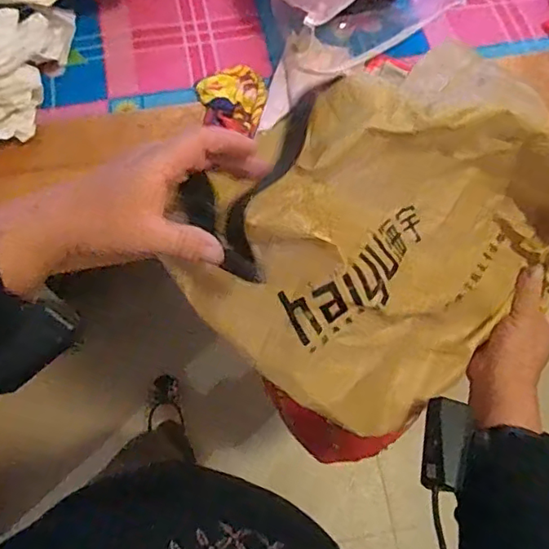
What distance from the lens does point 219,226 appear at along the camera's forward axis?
38.8cm

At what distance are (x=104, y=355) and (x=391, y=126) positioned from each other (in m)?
1.003

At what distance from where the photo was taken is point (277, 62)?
2.508 ft

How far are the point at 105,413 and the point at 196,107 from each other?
79.2cm

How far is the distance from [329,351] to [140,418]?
0.952 m

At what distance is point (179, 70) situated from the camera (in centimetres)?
77.3

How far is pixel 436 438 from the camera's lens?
444 mm

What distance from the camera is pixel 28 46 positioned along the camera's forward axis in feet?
2.207

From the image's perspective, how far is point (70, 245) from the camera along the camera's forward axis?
33.0cm

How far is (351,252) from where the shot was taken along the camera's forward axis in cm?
41.7

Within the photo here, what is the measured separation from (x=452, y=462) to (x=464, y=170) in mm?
229

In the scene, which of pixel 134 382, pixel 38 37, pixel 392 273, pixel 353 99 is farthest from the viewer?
pixel 134 382

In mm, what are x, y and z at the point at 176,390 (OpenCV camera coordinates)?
(-236, 279, 1311)

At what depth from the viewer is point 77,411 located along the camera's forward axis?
1204 millimetres

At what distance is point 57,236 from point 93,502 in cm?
41.6

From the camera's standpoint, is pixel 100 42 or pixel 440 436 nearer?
pixel 440 436

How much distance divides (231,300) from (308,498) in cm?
101.4

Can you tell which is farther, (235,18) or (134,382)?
(134,382)

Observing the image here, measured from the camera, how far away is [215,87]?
2.405ft

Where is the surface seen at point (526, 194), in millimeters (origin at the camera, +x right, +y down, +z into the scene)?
(207, -65, 468)

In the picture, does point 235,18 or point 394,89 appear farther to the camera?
point 235,18

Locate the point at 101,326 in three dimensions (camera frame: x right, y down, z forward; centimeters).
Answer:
(-38.5, 11.7, 120.9)

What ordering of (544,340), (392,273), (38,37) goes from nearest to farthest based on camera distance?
(392,273) → (544,340) → (38,37)
